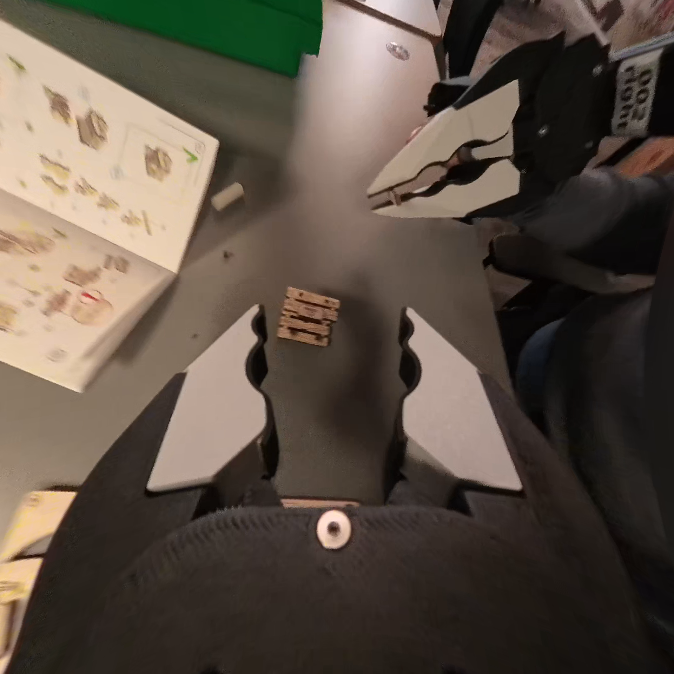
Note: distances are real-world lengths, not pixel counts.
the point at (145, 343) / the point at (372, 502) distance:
17.1 cm
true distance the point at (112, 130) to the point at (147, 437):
19.6 cm
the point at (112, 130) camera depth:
16.7 cm
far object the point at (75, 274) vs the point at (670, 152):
the point at (670, 152)
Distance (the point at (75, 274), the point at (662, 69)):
33.4 cm
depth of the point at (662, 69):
14.5 cm
